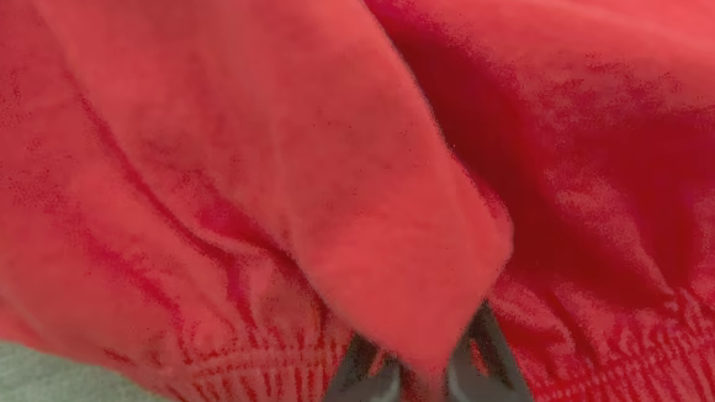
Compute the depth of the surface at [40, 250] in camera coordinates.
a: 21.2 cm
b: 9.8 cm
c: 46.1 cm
b: 9.8 cm
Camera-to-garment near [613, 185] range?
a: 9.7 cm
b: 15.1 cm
a: 9.7 cm
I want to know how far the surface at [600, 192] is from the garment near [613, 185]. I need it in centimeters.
0.3 cm
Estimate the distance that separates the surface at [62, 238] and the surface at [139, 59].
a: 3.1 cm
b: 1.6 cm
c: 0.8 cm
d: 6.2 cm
a: 3.1 cm
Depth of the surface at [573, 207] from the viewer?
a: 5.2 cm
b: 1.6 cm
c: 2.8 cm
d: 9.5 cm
d: 9.5 cm
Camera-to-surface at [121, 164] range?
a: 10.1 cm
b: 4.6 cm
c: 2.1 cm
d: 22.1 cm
a: 10.1 cm
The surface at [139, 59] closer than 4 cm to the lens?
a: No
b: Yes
a: No
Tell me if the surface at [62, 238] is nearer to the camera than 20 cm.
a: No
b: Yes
b: Yes
